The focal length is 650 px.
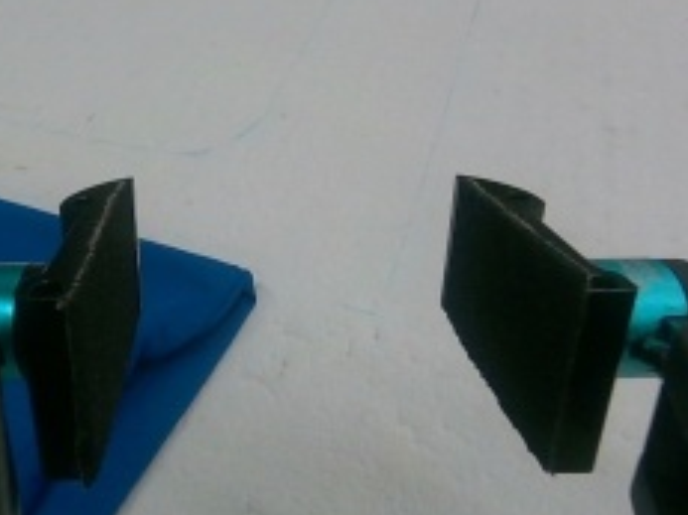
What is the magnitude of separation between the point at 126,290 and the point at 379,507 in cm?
10.1

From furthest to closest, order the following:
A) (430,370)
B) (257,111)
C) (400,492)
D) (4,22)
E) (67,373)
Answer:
(4,22), (257,111), (430,370), (400,492), (67,373)

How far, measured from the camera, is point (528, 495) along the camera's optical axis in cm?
17.5

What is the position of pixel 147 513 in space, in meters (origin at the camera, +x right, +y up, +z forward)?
(-0.051, -0.067, 0.166)

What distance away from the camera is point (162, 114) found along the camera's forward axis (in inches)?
10.80

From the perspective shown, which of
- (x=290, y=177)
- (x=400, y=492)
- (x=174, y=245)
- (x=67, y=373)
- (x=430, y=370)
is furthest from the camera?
(x=290, y=177)

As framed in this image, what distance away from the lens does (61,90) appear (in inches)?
11.30

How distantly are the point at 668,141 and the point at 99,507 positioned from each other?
0.235 metres

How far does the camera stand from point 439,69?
0.294 m

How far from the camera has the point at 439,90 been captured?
28.5 centimetres

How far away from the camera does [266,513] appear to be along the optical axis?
168 mm

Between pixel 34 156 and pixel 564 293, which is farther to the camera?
pixel 34 156

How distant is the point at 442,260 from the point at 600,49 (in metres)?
0.145

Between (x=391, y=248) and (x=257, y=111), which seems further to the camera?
(x=257, y=111)

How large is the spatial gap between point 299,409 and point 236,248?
0.213 feet

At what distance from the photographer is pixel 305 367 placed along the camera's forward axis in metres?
0.196

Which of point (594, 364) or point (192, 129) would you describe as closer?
point (594, 364)

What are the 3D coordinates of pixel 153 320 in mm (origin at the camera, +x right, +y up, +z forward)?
(-60, -20, 197)

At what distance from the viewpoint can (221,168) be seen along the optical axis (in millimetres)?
252

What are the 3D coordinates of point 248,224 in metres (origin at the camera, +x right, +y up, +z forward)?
(-0.035, 0.012, 0.232)

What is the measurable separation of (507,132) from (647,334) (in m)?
0.190

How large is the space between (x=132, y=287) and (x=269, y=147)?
162mm

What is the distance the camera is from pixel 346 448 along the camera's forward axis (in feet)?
0.592
